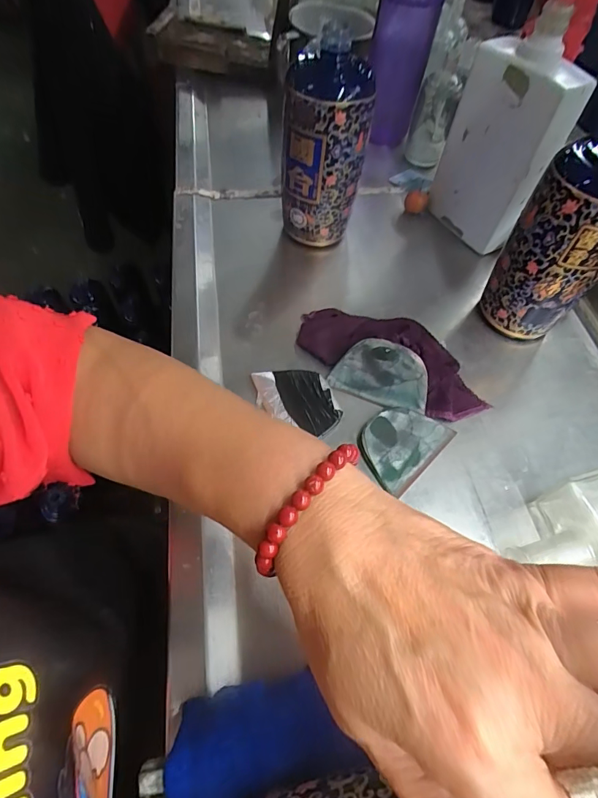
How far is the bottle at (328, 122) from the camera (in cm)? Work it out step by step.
Edges: (334, 23), (318, 248)
Physical span ~ 22.9 cm
Apparent span = sqrt((334 - 318)**2 + (248 - 23)**2) = 226 px
Focal length ~ 430 px
Distance = focal length * physical span / apparent span = 430 * 22.9 / 226 = 43.6 cm
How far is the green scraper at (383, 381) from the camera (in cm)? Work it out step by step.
Edges: (329, 373), (425, 408)
Physical span ~ 9.0 cm
Apparent span = sqrt((425 - 329)**2 + (408 - 373)**2) = 102 px
Distance = focal length * physical span / apparent span = 430 * 9.0 / 102 = 37.9 cm
